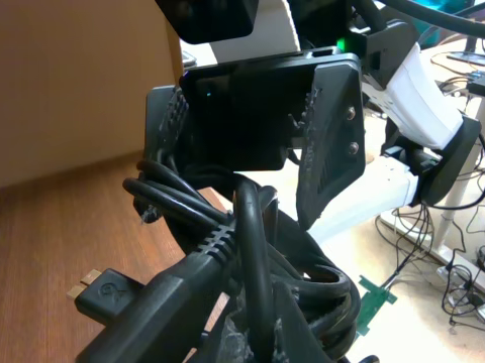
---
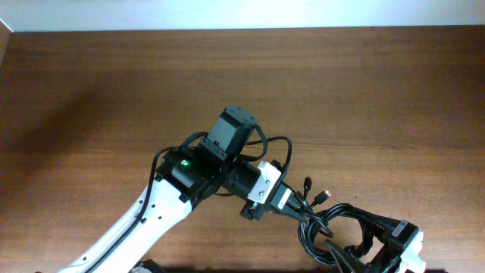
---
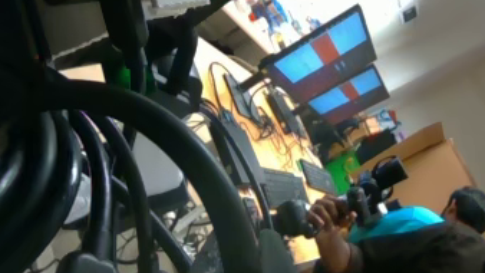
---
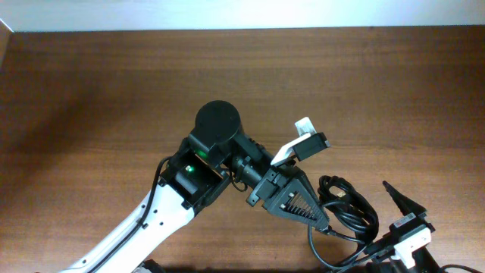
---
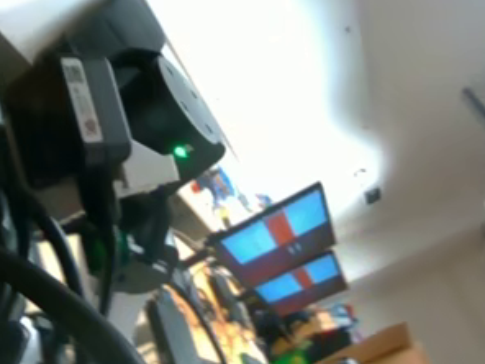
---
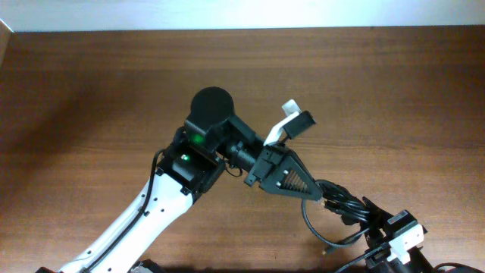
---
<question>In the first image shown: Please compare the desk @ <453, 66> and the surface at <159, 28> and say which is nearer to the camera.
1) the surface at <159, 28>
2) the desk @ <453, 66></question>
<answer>1</answer>
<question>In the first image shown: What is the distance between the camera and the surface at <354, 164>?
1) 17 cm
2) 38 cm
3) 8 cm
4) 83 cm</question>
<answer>1</answer>
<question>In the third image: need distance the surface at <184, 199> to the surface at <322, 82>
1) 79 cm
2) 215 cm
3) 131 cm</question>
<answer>3</answer>
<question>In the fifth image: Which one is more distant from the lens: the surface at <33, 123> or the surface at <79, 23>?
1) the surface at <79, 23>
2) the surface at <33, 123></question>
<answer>1</answer>
